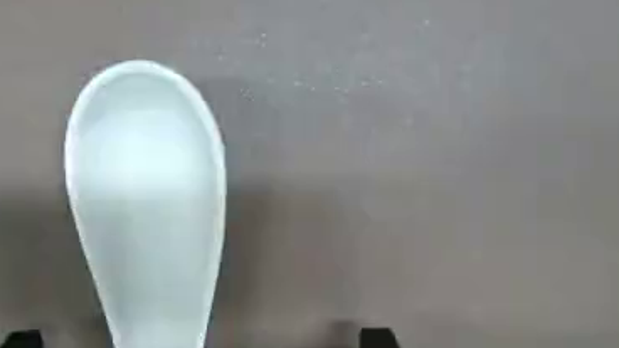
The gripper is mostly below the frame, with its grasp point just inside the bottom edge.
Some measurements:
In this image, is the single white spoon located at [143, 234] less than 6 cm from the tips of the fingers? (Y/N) Y.
